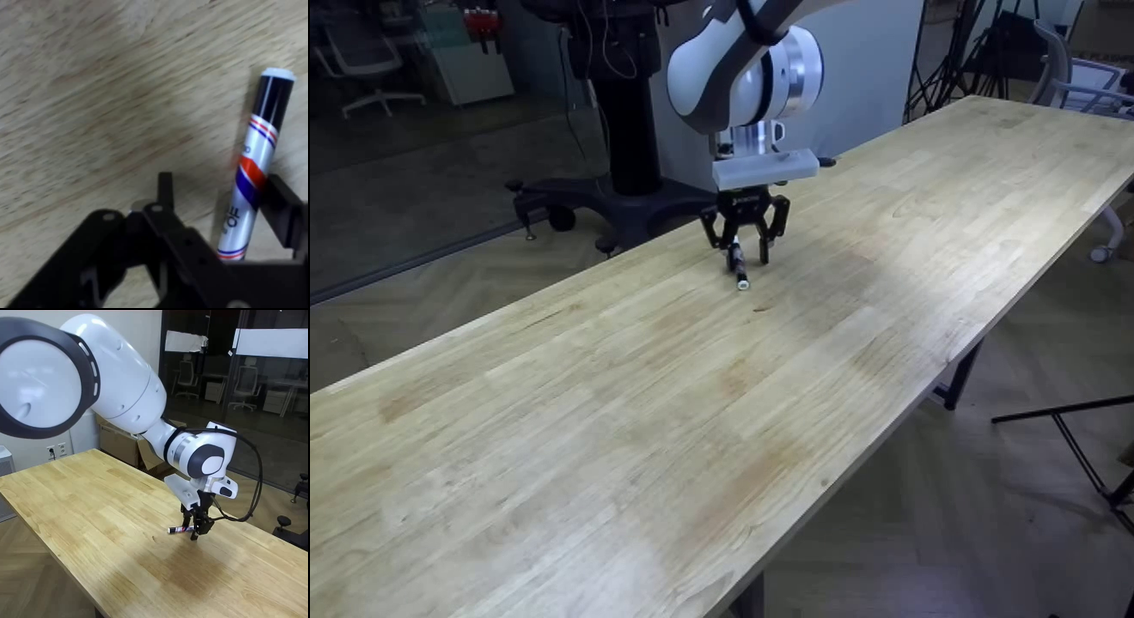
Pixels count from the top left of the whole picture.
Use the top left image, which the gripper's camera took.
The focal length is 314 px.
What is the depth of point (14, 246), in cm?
17.6
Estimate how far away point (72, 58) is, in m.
0.156
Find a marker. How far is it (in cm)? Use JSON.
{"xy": [255, 150], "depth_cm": 15.6}
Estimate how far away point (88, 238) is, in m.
0.105
